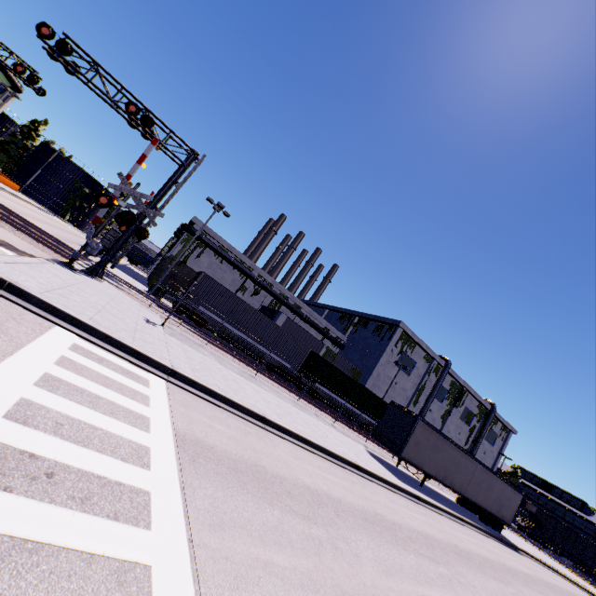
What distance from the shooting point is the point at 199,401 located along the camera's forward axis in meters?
8.39

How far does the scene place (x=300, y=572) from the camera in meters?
4.18

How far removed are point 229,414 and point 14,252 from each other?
33.4 ft

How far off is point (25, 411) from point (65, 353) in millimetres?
2551

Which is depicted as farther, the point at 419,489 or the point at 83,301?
the point at 419,489

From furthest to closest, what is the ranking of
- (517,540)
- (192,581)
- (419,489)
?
(517,540) → (419,489) → (192,581)

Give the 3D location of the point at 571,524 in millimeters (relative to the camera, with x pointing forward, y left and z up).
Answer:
(49812, -45687, -37904)

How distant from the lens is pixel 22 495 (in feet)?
8.96

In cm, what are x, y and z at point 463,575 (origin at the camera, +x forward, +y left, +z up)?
(873, -484, -811)

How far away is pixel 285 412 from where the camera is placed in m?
13.9

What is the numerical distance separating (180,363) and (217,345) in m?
10.8

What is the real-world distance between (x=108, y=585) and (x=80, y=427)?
227 cm

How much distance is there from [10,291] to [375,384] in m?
42.7

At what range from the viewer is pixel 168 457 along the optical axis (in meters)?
4.80

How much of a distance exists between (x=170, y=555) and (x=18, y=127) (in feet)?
327

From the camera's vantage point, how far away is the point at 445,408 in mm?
51250

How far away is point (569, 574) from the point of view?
94.8ft

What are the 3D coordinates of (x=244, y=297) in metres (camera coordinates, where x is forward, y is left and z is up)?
(43.47, 7.81, 0.07)

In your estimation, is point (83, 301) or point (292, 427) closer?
point (83, 301)

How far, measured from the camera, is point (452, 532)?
44.7 ft

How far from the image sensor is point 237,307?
2522cm

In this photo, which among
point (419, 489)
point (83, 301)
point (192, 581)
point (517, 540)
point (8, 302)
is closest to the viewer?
point (192, 581)

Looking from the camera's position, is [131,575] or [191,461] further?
[191,461]
